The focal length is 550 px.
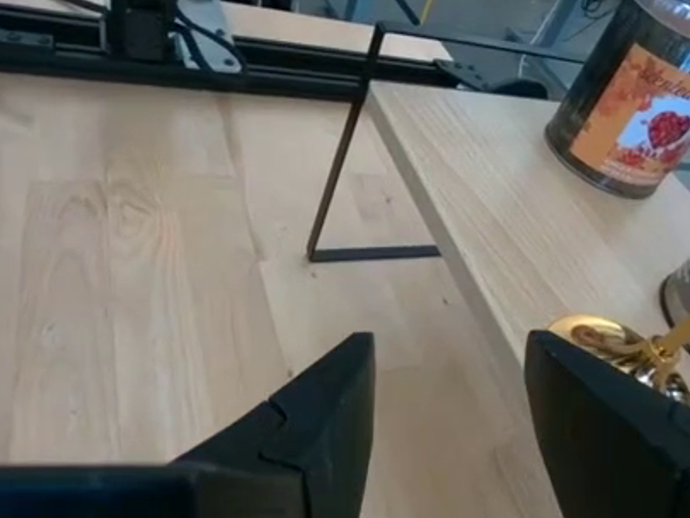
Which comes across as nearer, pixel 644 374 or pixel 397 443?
pixel 644 374

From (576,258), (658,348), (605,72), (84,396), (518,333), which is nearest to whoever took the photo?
(658,348)

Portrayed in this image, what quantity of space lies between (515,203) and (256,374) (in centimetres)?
18.3

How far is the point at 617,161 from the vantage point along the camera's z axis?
0.290m

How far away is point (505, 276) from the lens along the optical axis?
0.230 meters

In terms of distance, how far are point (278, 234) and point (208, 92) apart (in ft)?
0.607

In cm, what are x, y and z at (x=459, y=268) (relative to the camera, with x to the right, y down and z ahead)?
(5.0, 0.4, 23.6)

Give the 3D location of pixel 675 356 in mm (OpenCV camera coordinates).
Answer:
(113, 34, 178)

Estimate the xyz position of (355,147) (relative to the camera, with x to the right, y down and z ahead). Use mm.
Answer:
(11, -107, 528)

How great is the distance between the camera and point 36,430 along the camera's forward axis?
288 millimetres

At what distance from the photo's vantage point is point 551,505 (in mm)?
326

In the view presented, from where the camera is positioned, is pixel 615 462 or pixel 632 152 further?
pixel 632 152

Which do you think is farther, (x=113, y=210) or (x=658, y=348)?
(x=113, y=210)

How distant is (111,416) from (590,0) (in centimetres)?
319.0

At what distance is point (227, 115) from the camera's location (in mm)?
510

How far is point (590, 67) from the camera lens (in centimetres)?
28.9

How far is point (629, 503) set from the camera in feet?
0.214

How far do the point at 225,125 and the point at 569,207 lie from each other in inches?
12.79

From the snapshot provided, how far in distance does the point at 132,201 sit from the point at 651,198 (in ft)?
1.139

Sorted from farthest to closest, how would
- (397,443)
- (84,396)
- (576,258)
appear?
(397,443)
(84,396)
(576,258)

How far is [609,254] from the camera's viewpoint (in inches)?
10.28

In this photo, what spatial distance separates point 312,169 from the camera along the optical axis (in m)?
0.488

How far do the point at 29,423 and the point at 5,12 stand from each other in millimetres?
368
